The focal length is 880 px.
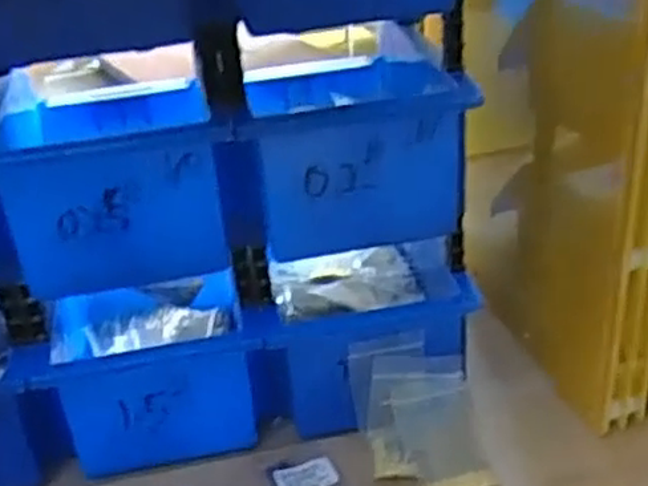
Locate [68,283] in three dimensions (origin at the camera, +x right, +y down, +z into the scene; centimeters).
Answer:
(-11.9, 1.9, 41.2)

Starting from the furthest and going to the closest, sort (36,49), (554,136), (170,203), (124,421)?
(554,136), (124,421), (170,203), (36,49)

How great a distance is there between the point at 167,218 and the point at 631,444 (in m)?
0.274

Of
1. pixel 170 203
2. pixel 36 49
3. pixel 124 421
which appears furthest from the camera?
pixel 124 421

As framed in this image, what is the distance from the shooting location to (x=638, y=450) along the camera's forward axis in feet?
1.535

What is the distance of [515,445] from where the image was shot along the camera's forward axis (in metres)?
0.471

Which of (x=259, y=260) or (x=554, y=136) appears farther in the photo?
(x=554, y=136)

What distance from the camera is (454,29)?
41.3cm

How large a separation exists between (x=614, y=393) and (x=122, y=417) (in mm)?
254

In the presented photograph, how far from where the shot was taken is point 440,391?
1.526 ft

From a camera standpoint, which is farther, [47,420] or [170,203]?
[47,420]

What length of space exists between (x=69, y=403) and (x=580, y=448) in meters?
0.270

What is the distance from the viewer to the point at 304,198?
41.1cm

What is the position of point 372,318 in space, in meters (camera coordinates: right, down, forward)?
(0.025, 0.039, 0.455)

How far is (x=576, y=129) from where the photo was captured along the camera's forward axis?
533 mm

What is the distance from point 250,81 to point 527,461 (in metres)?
0.272

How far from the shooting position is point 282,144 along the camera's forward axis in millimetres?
393

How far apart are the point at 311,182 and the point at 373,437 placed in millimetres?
148

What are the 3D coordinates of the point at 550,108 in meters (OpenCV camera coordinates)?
(0.141, -0.084, 0.545)

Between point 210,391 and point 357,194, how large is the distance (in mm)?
128

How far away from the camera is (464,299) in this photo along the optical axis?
1.508 ft

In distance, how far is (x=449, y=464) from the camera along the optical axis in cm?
45.8

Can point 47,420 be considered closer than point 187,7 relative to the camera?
No
